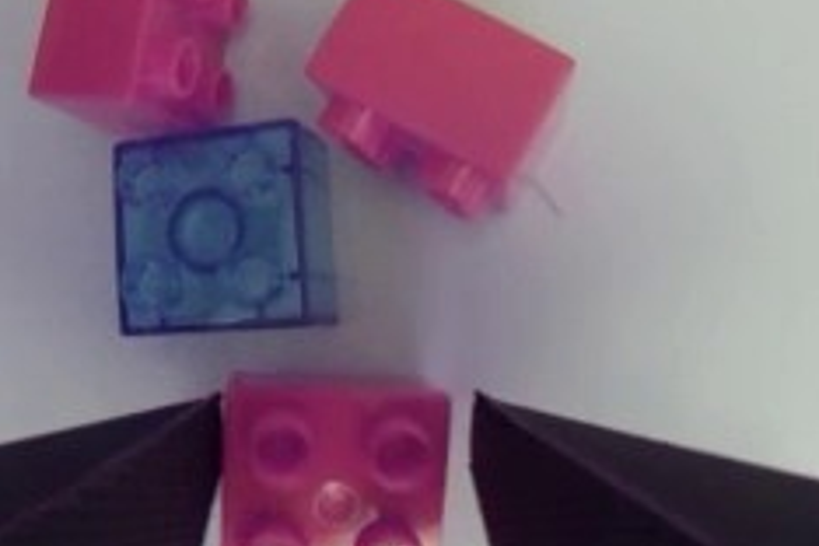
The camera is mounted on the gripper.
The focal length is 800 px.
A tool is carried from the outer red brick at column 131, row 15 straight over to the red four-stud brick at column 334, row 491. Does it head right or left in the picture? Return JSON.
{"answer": "right"}
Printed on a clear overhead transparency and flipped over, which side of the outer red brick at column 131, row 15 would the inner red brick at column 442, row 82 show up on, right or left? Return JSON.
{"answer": "left"}
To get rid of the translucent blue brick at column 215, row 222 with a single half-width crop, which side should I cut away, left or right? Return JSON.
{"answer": "left"}
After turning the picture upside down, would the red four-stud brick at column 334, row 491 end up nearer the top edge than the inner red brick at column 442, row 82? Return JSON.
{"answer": "yes"}
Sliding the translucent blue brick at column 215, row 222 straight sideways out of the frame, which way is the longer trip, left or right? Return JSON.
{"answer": "right"}
